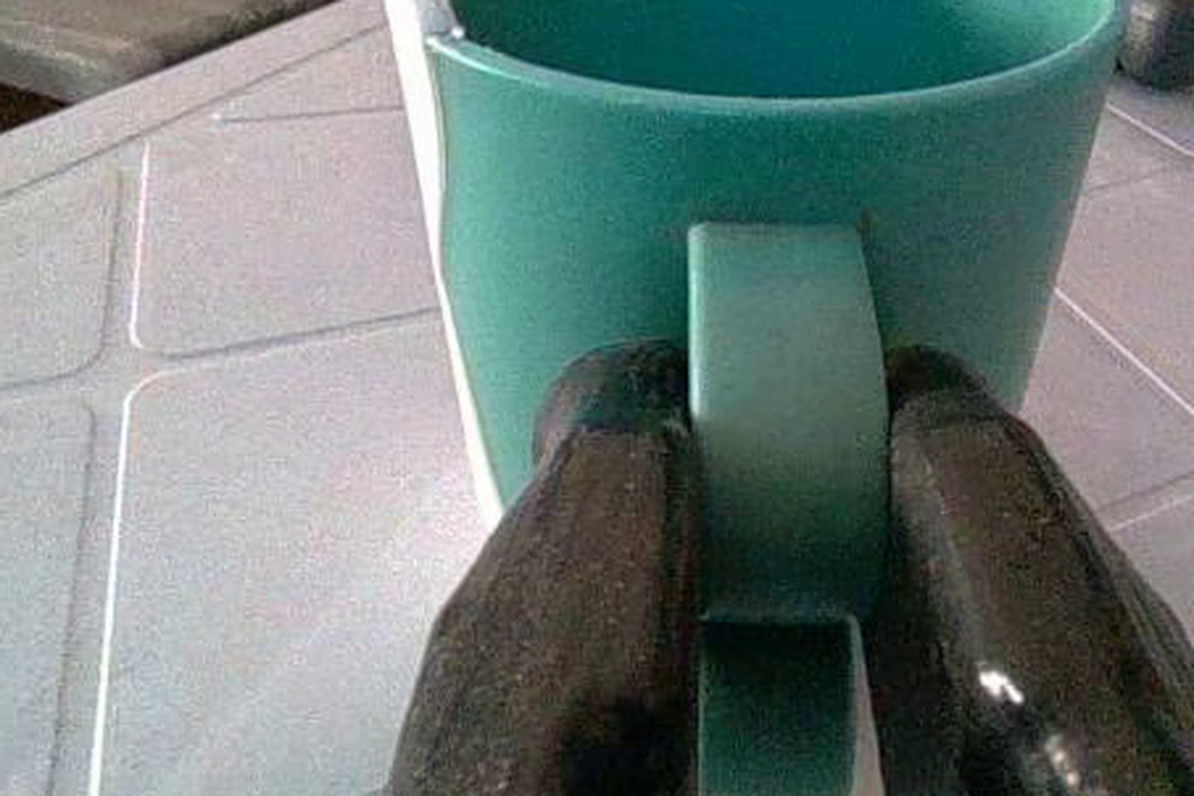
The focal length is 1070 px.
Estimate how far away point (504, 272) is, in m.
0.108
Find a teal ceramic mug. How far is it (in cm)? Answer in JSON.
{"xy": [773, 127], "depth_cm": 8.7}
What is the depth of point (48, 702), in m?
0.132
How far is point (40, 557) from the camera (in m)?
0.151
